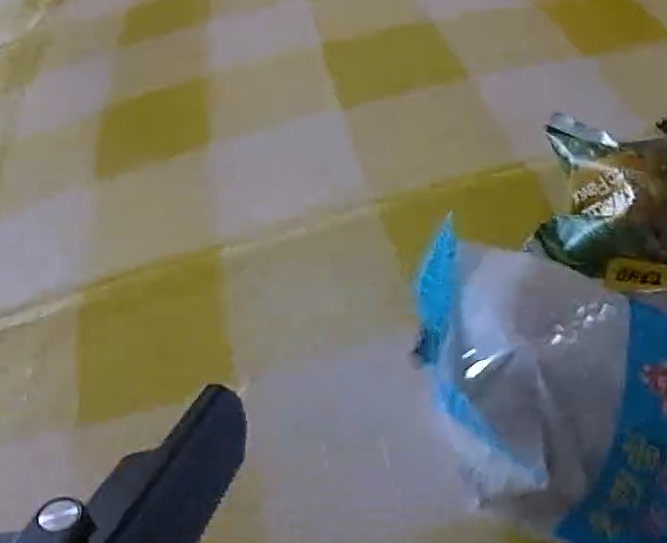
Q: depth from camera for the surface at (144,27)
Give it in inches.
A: 12.4in
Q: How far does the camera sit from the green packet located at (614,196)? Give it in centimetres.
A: 14.2cm
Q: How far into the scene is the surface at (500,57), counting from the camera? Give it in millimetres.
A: 239mm
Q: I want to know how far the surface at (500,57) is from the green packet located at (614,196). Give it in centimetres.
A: 12.2cm
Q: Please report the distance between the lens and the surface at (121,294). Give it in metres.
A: 0.196m
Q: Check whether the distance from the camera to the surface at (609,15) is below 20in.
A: yes
